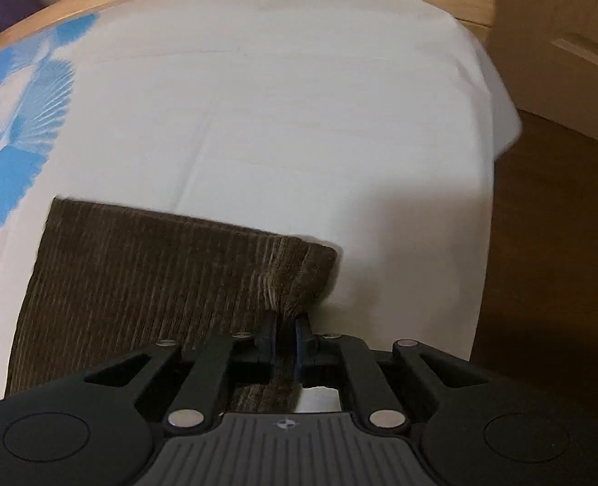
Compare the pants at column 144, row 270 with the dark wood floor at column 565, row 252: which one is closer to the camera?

The pants at column 144, row 270 and the dark wood floor at column 565, row 252 differ in depth, and the closer of them is the pants.

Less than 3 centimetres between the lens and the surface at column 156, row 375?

No

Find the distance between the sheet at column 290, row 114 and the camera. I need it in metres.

Relative to the camera, the sheet at column 290, row 114 sits at a depth of 0.211 metres.

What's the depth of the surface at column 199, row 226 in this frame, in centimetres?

From the lens, the surface at column 199, row 226 is about 19.4 centimetres away.

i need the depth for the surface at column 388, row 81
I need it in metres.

The surface at column 388, row 81 has a depth from the camera of 0.207 metres.

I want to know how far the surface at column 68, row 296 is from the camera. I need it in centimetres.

The surface at column 68, row 296 is at a depth of 19.9 centimetres.

